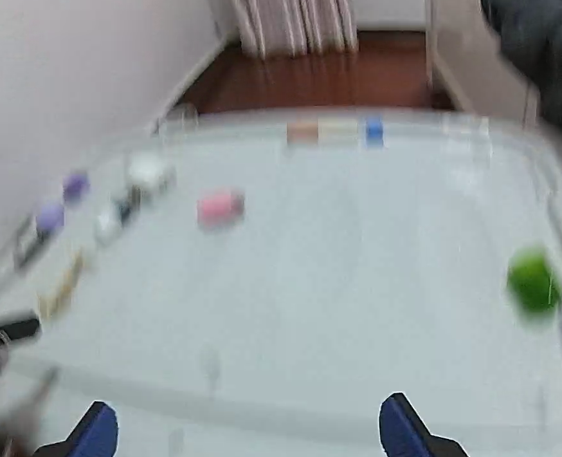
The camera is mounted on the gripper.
Question: Tell me how far into the scene the surface at <409, 74> sits, measured from the camera. (in cm) No need to be exact. Use a full sentence.
Answer: The surface at <409, 74> lies at roughly 156 centimeters from the camera.

Question: Ranking the surface at <267, 340> and the surface at <371, 11> by distance from the camera, which comes out farther? Use a full sentence.
Answer: As for the surface at <267, 340> and the surface at <371, 11>, the farther away is the surface at <371, 11>.

Question: between the surface at <375, 93> and the surface at <72, 362> which is further from camera
Use a full sentence.
Answer: Looking at the surface at <375, 93> and the surface at <72, 362>, the one further back is the surface at <375, 93>.

Question: I need to know which is nearer the camera, the surface at <167, 327> or the surface at <135, 116>. Use a full sentence.
Answer: Looking at the surface at <167, 327> and the surface at <135, 116>, the camera sits closer to the surface at <167, 327>.

